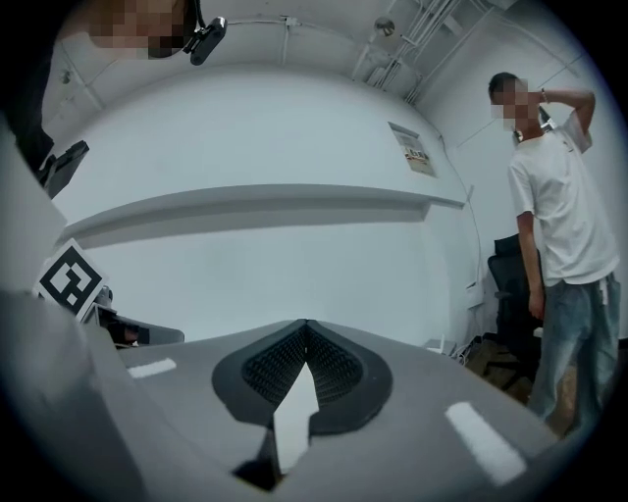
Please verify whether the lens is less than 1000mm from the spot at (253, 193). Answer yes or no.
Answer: Yes.
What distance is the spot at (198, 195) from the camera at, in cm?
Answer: 60.7cm.
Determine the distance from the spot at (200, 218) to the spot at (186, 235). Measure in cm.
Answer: 12.0cm.
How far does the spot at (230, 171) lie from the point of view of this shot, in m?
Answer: 0.621m.
